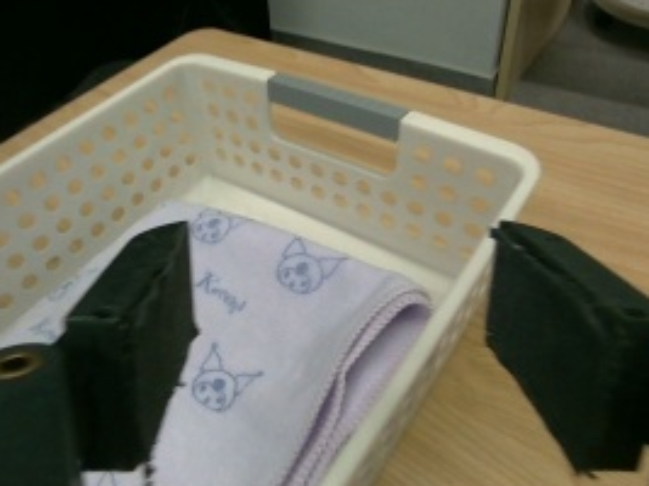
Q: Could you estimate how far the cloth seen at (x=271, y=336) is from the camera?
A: roughly 21.7 cm
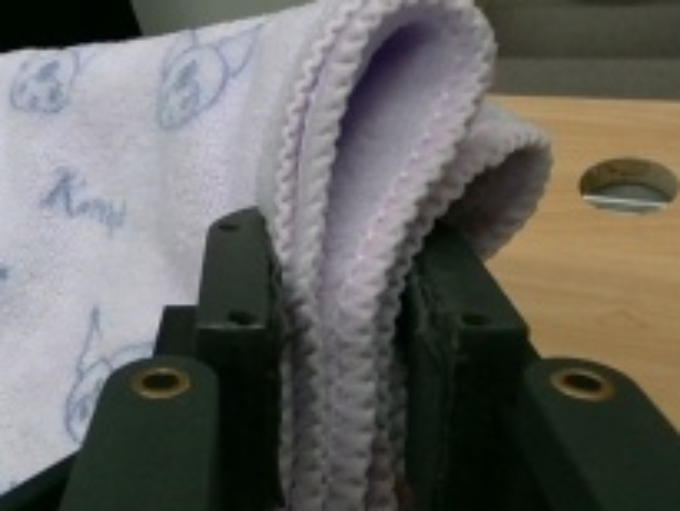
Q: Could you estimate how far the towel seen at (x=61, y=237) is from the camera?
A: roughly 14.7 cm
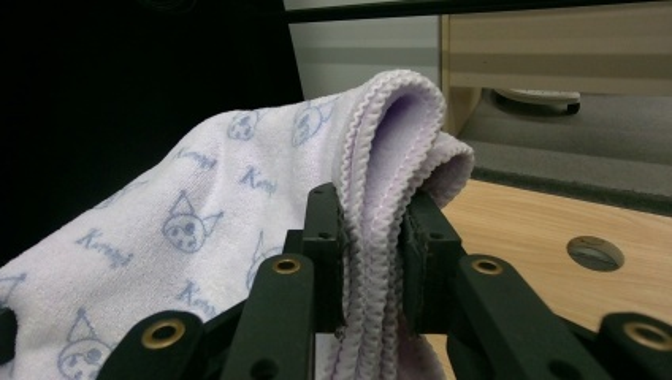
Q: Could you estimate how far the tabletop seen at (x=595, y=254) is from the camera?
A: roughly 35.9 cm
